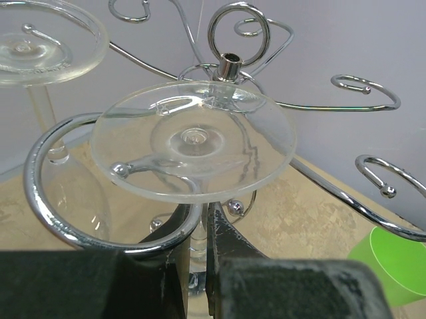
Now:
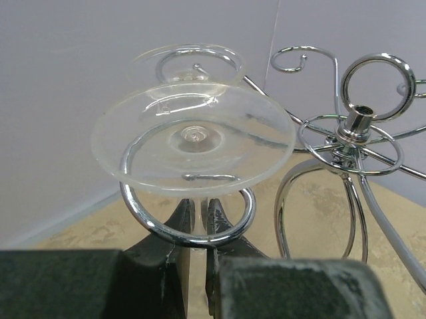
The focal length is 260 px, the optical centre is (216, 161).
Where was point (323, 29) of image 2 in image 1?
out of view
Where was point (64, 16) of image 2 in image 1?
out of view
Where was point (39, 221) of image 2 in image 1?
out of view
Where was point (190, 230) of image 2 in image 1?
on the gripper
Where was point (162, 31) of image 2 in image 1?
out of view
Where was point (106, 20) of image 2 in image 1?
out of view
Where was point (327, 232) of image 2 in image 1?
[246, 203]
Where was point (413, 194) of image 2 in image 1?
[326, 164]
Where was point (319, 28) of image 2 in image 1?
out of view
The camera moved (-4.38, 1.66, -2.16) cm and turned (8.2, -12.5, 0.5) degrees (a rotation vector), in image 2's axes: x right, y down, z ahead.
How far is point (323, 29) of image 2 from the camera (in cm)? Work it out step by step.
Same point in image 1: out of view, so can't triangulate
Estimated depth ≈ 59.6 cm
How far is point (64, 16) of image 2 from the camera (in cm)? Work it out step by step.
Same point in image 1: out of view, so can't triangulate
Estimated depth ≈ 34.4 cm
